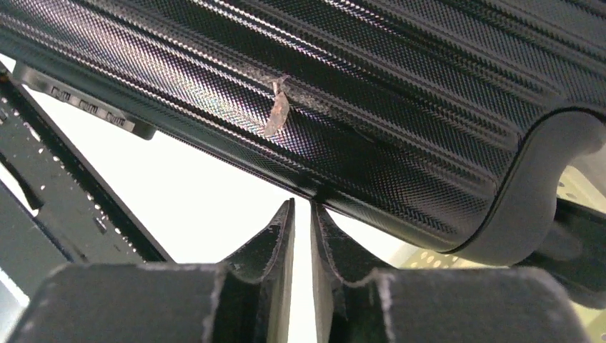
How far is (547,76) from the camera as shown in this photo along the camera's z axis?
11.3 cm

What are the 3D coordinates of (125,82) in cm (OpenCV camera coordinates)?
(-7.0, -3.5, 11.9)

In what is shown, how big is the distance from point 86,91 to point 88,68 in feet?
0.048

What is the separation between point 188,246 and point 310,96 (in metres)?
0.269

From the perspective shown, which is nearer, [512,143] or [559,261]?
[512,143]

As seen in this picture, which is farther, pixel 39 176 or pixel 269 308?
pixel 39 176

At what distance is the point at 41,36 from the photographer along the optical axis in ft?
0.387

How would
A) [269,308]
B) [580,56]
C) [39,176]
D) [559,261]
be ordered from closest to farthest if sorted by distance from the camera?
[269,308], [580,56], [559,261], [39,176]

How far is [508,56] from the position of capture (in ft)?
0.367

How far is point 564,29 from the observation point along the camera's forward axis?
110 mm

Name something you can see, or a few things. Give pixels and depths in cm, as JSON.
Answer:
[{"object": "ribbed luggage", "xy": [357, 93], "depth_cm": 11.5}, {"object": "scuff", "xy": [275, 114], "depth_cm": 11.6}]

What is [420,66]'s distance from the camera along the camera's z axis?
0.373 ft

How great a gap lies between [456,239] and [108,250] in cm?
34.0

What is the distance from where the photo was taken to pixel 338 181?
0.397 feet

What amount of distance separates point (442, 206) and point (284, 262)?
0.066 m

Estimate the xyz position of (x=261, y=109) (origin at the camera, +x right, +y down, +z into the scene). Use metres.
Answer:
(-0.016, -0.023, 0.115)

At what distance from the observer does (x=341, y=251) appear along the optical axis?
0.084 metres

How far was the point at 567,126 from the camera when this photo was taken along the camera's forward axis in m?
0.117
